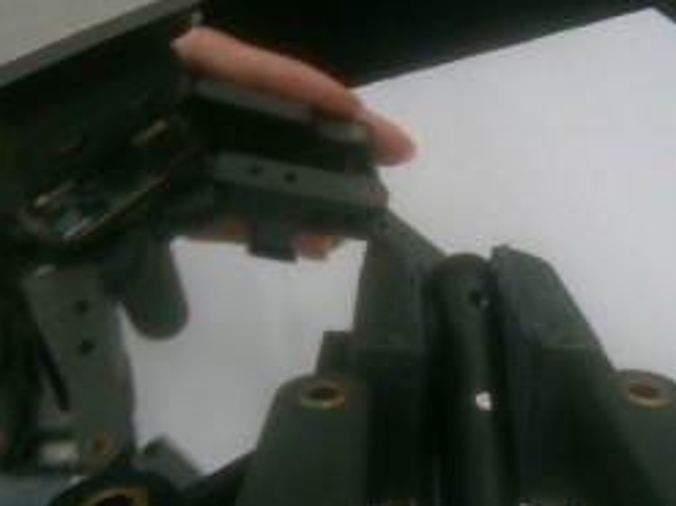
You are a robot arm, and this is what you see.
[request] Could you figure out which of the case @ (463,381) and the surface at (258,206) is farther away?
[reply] It would be the surface at (258,206).
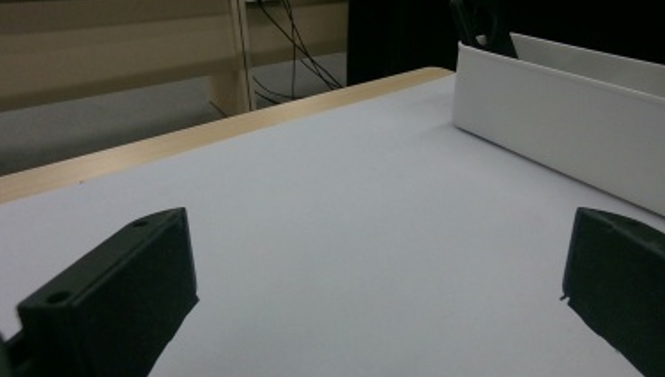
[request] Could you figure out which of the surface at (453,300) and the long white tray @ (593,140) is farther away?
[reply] It would be the long white tray @ (593,140).
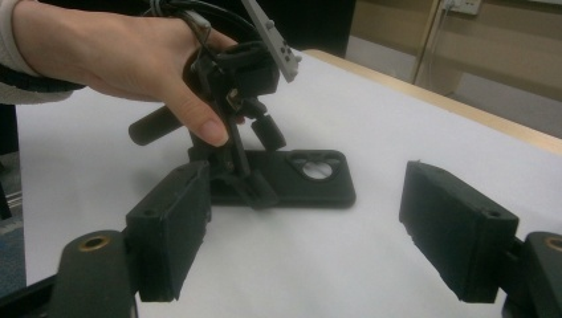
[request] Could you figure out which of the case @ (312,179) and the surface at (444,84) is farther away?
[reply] It would be the surface at (444,84).
